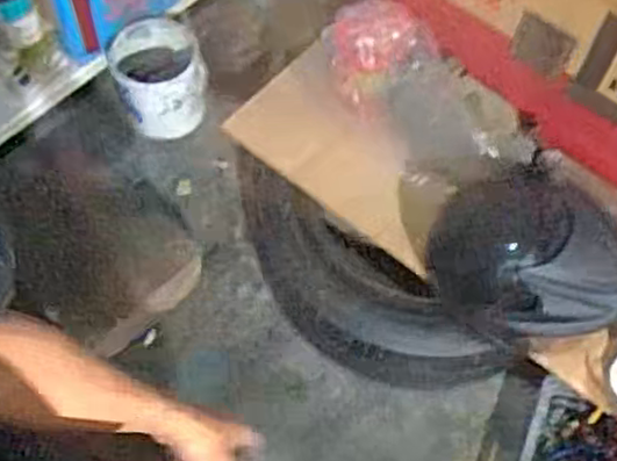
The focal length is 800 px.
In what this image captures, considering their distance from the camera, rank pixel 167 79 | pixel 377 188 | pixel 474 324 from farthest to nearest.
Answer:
pixel 167 79
pixel 377 188
pixel 474 324

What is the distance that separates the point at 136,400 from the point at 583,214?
82.6 cm

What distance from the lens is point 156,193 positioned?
169.2 centimetres

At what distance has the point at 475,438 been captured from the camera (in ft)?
4.802

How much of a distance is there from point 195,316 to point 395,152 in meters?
0.513

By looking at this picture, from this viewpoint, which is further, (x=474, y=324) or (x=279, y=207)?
(x=279, y=207)

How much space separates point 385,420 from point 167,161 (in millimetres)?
694

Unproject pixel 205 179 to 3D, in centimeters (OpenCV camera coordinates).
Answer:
(-21.6, -10.7, 169.0)

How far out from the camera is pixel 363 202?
150.8cm

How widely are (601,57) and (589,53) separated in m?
0.024

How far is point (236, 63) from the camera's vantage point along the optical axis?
5.501ft

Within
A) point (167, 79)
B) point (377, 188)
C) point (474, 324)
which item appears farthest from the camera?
point (167, 79)

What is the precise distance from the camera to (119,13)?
62.54 inches

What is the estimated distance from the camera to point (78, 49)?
1.600m

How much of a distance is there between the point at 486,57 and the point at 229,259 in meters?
0.628

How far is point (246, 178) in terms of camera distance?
162.9cm

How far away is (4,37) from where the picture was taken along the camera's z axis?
1.522 metres

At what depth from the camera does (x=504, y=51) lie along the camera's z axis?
4.529 feet

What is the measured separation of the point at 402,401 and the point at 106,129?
2.670ft

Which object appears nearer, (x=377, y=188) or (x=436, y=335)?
(x=436, y=335)

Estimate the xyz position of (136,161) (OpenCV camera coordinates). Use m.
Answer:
(-0.359, -0.143, 1.689)

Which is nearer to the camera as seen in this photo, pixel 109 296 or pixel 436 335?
pixel 436 335

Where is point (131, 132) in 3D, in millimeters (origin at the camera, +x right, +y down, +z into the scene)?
(-366, -202, 1682)
